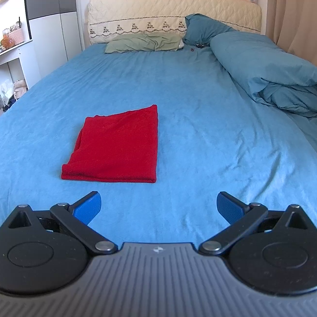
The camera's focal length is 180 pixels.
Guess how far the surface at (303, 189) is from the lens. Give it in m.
Somewhere near 0.386 metres.
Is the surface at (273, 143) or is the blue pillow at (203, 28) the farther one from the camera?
The blue pillow at (203, 28) sits farther back.
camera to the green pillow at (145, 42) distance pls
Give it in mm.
1356 millimetres, roughly.
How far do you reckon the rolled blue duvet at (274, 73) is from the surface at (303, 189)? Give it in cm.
roughly 50.8 centimetres
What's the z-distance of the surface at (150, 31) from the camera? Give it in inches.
57.2 inches, roughly.
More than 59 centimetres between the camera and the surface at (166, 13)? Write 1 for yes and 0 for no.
1
